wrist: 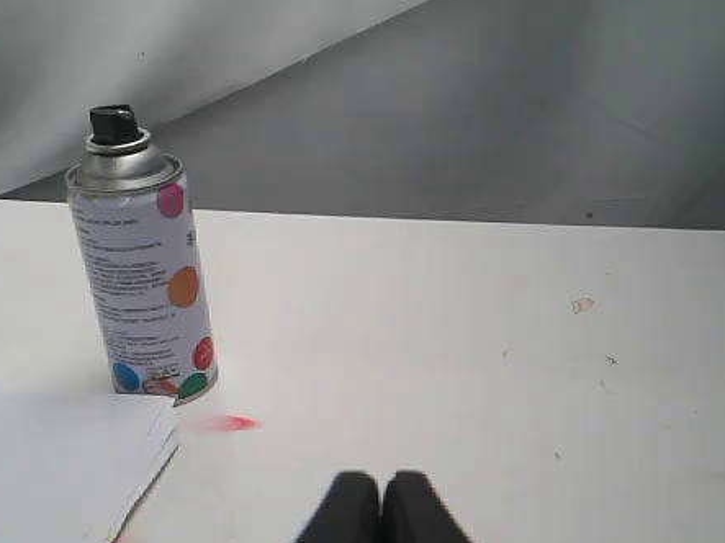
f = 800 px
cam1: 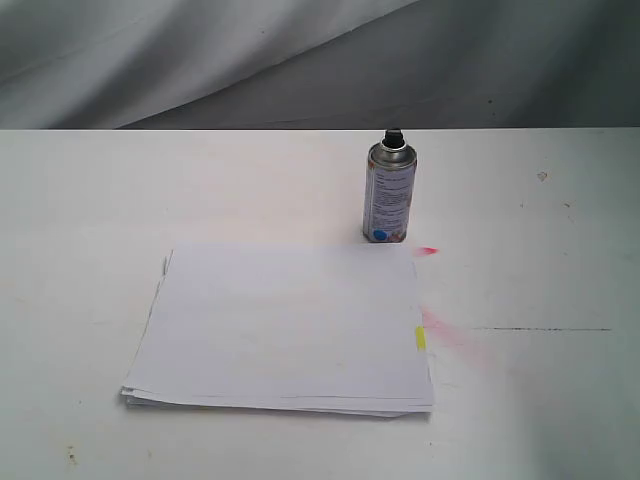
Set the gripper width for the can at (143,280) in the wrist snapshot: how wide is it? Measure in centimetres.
5.8

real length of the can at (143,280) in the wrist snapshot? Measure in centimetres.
16.1

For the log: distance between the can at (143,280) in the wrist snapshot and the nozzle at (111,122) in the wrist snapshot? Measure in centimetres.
8.0

